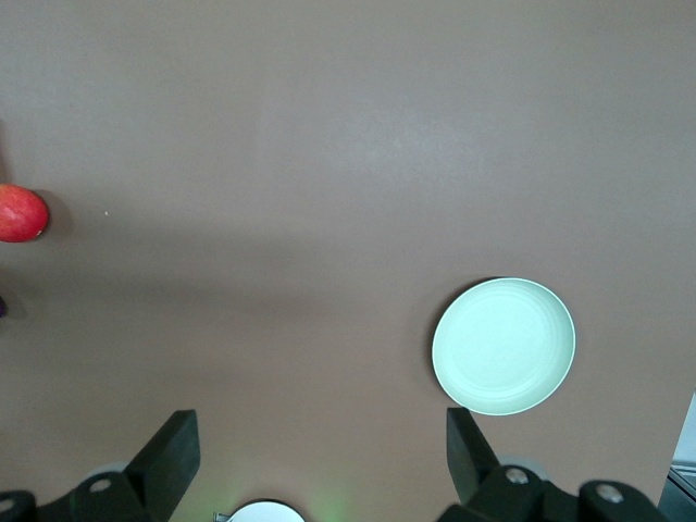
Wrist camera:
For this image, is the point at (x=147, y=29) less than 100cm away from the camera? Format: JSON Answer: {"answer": true}
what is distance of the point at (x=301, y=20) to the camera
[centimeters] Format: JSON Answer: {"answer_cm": 56.9}
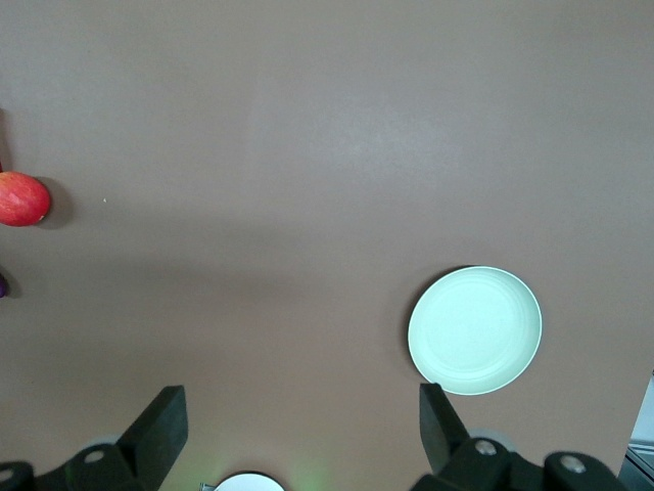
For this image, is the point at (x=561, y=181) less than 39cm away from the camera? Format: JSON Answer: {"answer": false}
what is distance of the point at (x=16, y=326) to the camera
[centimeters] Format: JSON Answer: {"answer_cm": 64.1}
